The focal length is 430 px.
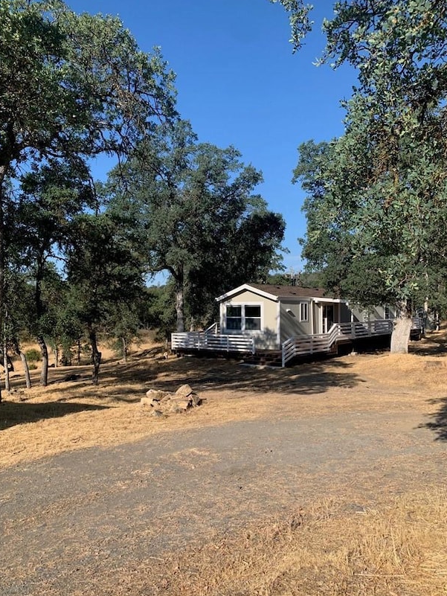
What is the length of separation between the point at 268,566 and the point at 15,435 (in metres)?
5.76

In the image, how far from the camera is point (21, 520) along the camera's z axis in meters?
3.98

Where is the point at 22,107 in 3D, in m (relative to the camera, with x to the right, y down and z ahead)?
(-3.77, -3.57, 8.15)

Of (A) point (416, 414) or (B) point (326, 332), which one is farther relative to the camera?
(B) point (326, 332)

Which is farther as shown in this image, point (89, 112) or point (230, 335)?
point (230, 335)

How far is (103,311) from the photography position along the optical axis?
50.5 ft

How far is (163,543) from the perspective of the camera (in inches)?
135

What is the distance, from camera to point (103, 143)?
34.6 ft

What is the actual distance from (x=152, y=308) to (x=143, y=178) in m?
19.7

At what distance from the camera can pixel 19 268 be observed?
13.8 metres

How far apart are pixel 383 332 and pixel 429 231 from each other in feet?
83.6

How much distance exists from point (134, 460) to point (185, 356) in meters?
18.5

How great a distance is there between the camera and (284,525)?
3.70 meters

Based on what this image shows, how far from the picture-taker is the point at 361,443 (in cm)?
647

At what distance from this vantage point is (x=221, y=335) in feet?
73.5

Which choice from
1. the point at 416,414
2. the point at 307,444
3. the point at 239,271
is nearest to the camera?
the point at 307,444

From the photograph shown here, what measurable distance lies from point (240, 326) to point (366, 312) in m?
9.44

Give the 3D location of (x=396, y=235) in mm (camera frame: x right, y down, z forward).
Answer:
(1420, -511, 3551)

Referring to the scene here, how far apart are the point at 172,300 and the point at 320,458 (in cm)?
2796

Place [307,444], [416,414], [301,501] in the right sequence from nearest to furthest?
[301,501], [307,444], [416,414]

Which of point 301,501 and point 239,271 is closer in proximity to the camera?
point 301,501

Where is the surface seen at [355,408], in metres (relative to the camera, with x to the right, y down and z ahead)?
(2.90, 2.43, 9.44)

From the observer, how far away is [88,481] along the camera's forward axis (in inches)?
196
